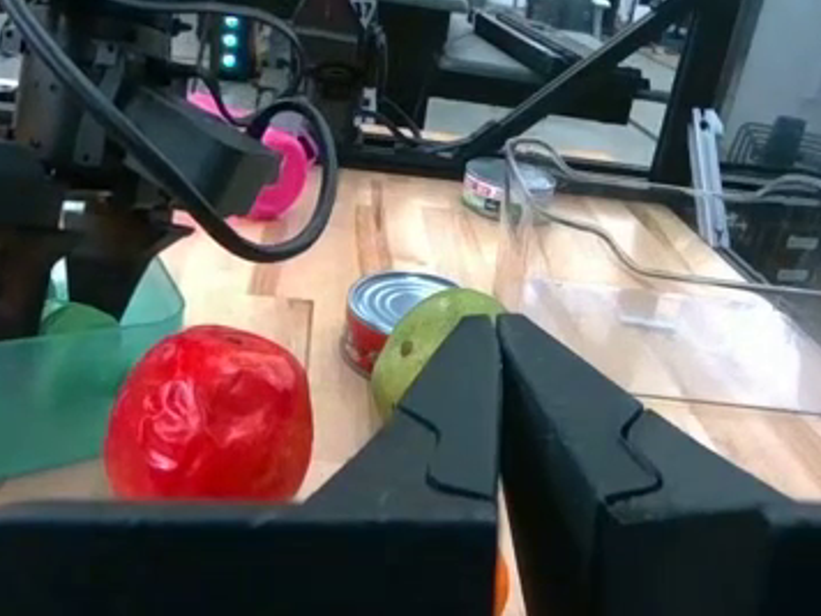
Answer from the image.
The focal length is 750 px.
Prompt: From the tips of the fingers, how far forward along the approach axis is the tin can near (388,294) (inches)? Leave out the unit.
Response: 11.9

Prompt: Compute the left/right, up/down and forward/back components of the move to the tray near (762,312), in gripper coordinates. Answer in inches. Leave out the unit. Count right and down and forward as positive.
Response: [6.9, 5.5, 10.9]

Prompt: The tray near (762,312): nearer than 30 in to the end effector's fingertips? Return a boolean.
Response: true

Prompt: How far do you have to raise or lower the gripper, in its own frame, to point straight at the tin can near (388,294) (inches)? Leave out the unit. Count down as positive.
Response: 5.5

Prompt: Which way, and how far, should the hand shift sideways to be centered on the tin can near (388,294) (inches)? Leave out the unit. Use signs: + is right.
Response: -1.4

